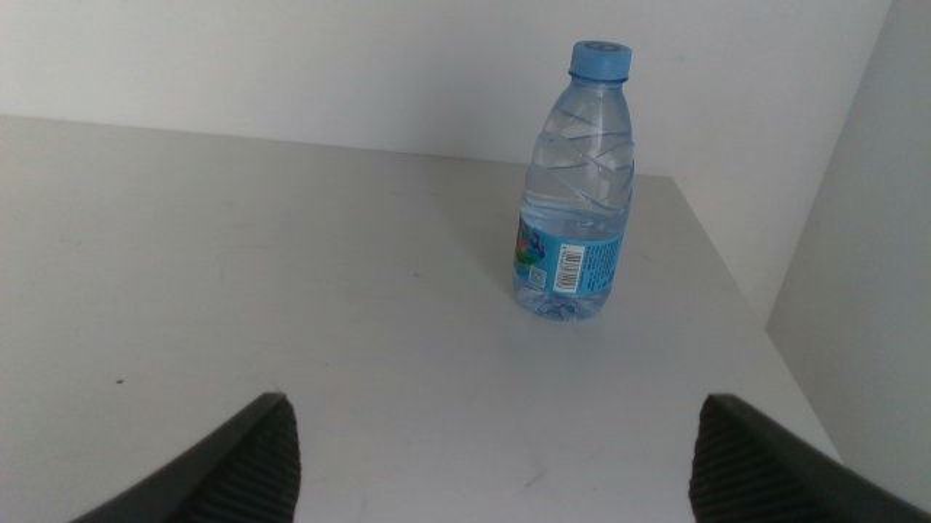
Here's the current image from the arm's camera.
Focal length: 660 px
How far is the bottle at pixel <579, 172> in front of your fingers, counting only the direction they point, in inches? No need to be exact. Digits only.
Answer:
11
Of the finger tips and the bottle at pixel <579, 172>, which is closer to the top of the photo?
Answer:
the bottle at pixel <579, 172>
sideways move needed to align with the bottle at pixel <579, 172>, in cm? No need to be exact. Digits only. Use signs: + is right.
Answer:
6
